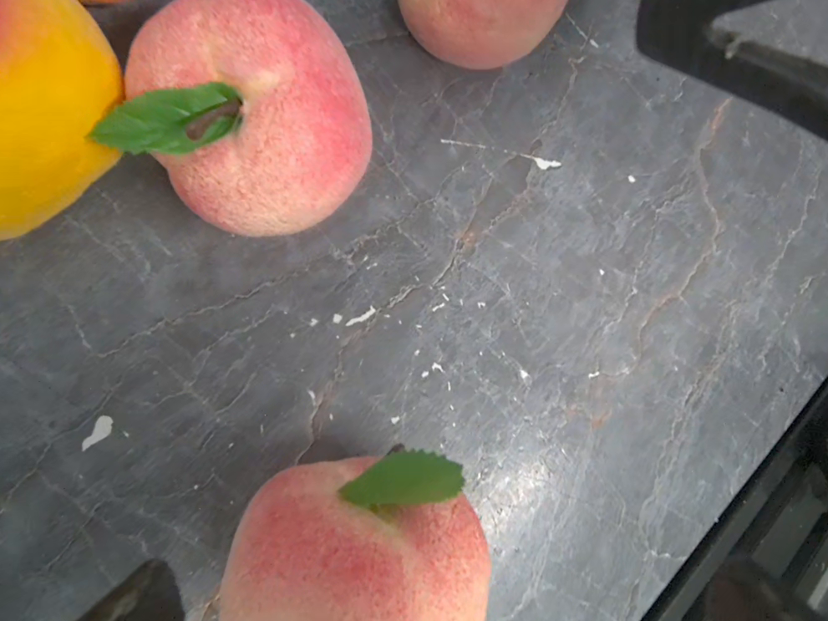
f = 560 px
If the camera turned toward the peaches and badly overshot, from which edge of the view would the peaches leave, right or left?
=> Right.
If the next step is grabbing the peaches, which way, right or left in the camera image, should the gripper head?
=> Left.
